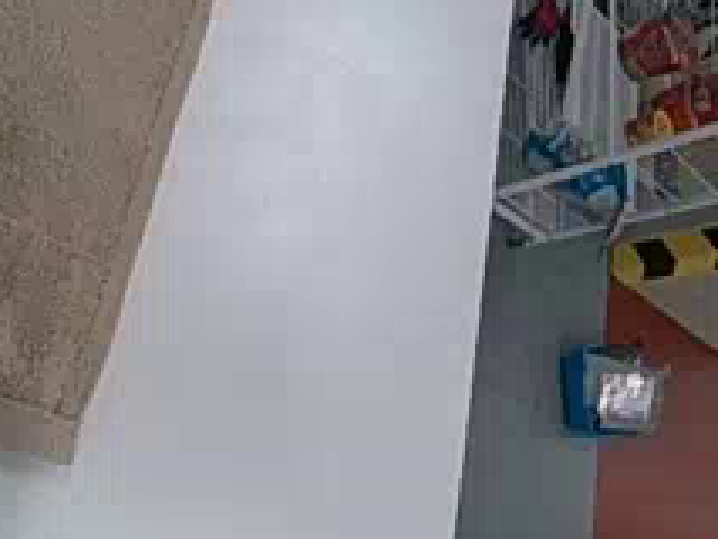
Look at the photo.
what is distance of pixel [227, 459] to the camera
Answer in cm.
Maybe 26.5 cm.
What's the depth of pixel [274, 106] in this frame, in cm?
Estimated at 31.3 cm.
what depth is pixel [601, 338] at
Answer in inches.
84.9 in from the camera.
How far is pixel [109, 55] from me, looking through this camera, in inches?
Looks like 10.2 in.
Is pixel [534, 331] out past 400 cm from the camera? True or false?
false
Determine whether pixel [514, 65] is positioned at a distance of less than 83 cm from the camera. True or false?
false
